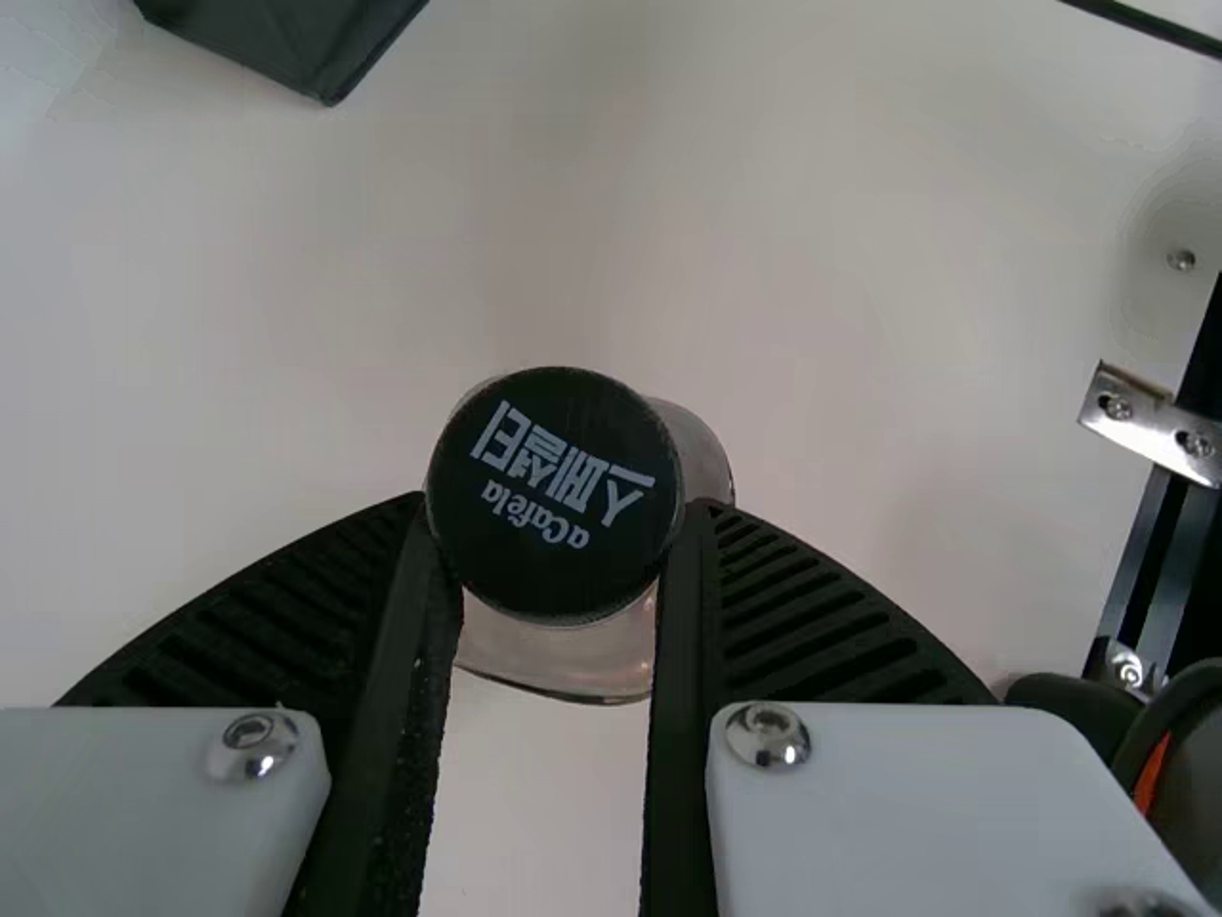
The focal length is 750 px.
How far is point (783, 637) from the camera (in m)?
0.090
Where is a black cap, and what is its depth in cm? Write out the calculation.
Pixel: (554, 491)
Edge pixels: (507, 613), (600, 374)
Size in pixels = sqrt((600 - 507)^2 + (613 - 374)^2) = 256 px
Physical size ≈ 3.8 cm
Depth = focal length * physical size / size in pixels = 750 * 3.8 / 256 = 11.1 cm
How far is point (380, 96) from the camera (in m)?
0.412
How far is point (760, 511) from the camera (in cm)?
34.3
